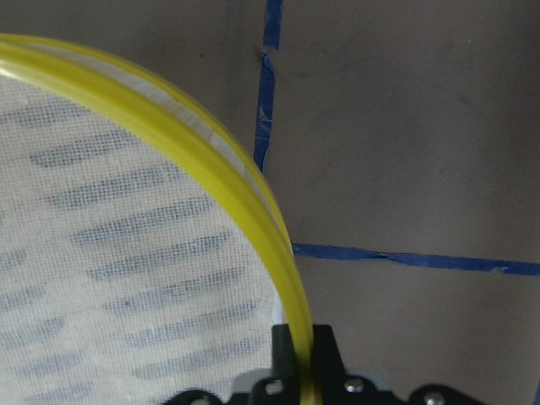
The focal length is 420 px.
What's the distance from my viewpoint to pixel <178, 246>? Roughly 0.155 metres.
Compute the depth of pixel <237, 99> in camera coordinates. Somewhere near 0.275 metres.
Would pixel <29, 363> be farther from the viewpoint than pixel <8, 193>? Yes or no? Yes
